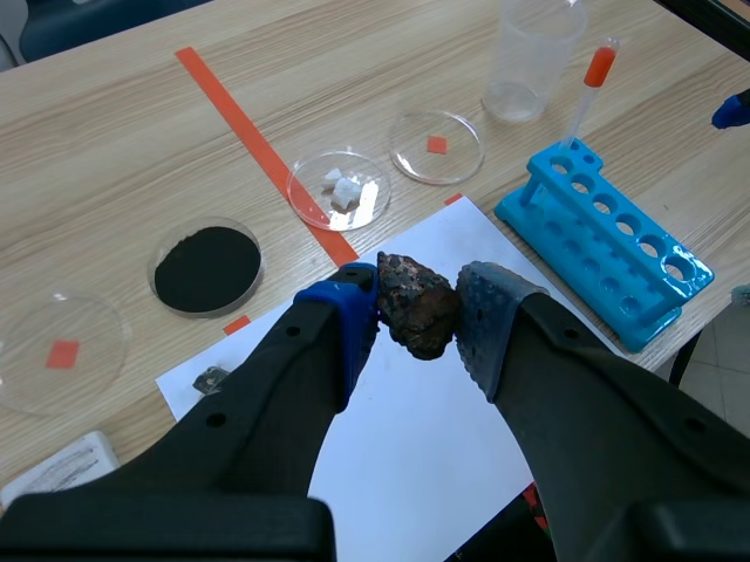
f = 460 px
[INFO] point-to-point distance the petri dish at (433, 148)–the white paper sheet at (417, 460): 11.3 inches.
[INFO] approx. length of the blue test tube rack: 6.5 inches.
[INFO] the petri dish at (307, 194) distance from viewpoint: 16.2 inches.
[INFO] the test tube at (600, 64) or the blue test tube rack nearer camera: The test tube.
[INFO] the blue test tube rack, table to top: 3.1 inches.
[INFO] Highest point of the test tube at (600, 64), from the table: 6.0 inches.
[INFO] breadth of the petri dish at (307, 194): 3.6 inches.
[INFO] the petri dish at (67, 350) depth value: 13.2 inches.
